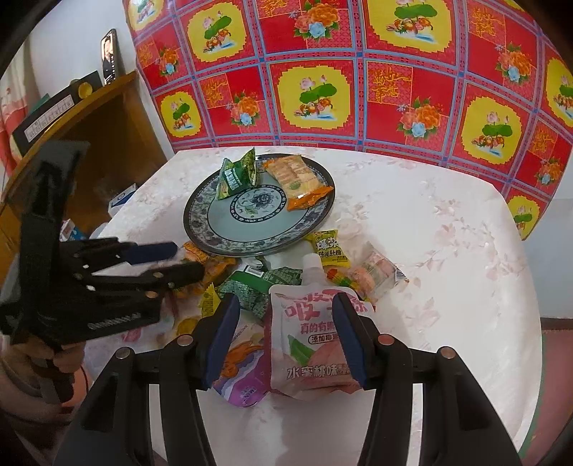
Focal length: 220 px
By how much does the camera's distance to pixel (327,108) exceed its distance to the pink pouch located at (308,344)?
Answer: In this image, pixel (327,108) is behind the pink pouch located at (308,344) by roughly 7.2in.
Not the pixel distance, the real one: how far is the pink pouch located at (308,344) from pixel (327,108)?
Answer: A straight line from the pink pouch located at (308,344) to pixel (327,108) would be 12.7in long.
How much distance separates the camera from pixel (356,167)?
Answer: From the viewpoint of this photo, pixel (356,167) is 11.1in away.
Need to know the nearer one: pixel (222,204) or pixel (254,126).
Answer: In the comparison between pixel (222,204) and pixel (254,126), the closer to the camera is pixel (222,204).
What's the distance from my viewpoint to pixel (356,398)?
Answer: Pixel (356,398) is at a depth of 4.6in.
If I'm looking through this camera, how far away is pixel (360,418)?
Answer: Looking through the camera, pixel (360,418) is about 4.2in away.
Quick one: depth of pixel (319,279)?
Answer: The depth of pixel (319,279) is 6.0in.
